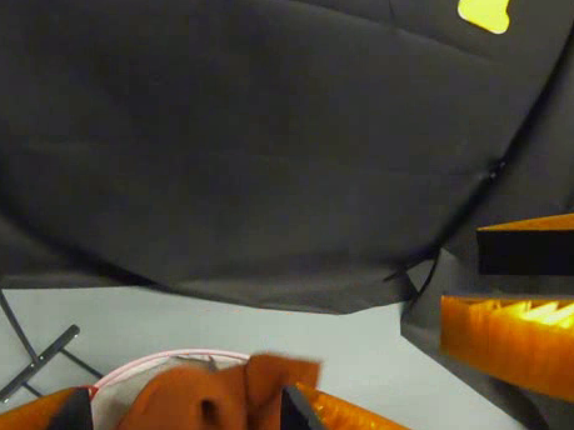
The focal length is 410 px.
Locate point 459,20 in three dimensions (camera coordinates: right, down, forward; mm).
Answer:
(353, -402, 625)

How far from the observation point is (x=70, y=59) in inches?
21.23

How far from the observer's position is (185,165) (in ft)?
2.458

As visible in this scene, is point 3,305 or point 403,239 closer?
point 3,305

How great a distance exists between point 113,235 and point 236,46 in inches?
23.35

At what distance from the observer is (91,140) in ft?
2.210

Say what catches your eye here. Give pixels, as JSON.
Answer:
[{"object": "laundry hamper", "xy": [139, 364]}]

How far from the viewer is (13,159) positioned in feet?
2.247

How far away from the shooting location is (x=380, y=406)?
984mm

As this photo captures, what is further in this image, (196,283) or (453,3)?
(196,283)

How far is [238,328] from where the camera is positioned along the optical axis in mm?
1105

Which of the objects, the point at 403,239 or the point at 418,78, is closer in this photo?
the point at 418,78

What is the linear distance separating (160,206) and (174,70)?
0.353m

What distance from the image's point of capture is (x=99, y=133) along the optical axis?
66.4cm

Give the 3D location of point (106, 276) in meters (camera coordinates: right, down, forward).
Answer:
(-0.541, 0.220, 1.114)

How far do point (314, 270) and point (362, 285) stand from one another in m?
0.193

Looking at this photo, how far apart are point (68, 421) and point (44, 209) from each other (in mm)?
884

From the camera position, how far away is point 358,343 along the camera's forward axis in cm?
112.3
